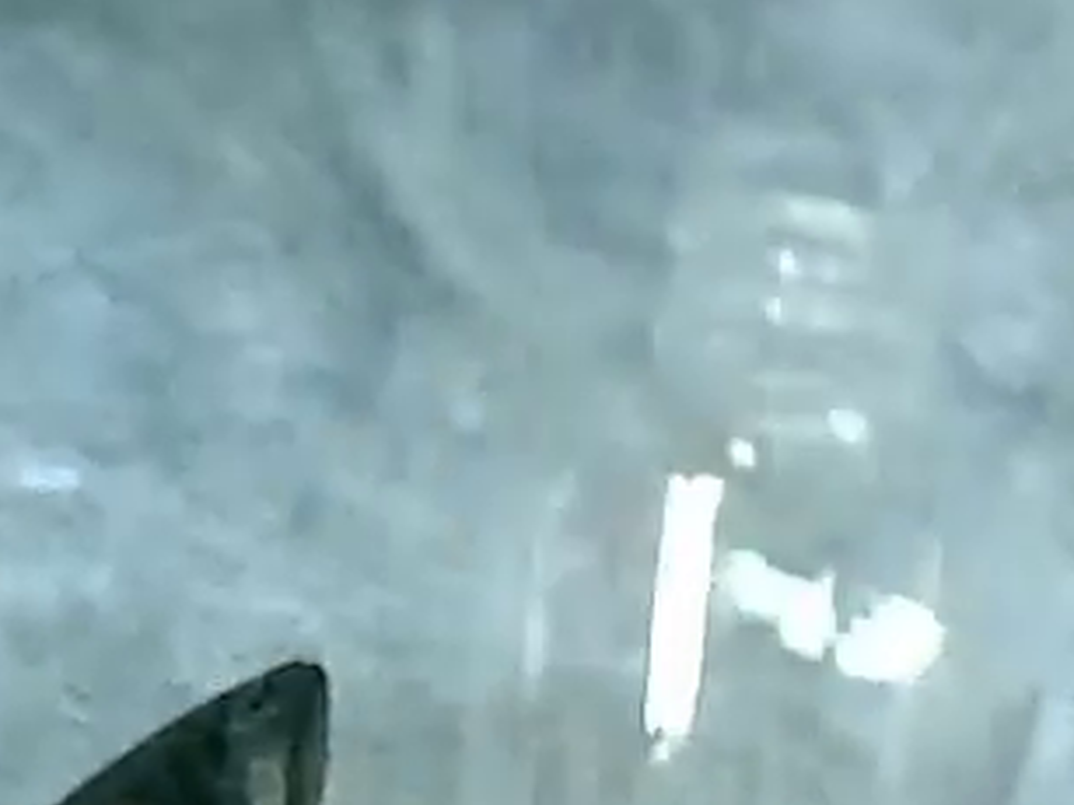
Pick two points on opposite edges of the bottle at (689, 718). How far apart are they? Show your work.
True span: about 4.7 cm
Edge pixels: (519, 674), (1006, 801)
Span in the image = sqrt((1006 - 519)^2 + (801 - 674)^2) = 503 px
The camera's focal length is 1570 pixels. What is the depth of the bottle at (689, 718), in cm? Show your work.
Depth = focal length * true span / span in the image = 1570 * 4.7 / 503 = 14.7 cm
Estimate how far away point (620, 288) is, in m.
0.127
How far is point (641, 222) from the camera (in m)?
0.125
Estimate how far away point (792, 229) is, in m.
0.125
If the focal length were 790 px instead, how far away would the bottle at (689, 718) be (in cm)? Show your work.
Depth = focal length * true span / span in the image = 790 * 4.7 / 503 = 7.4 cm
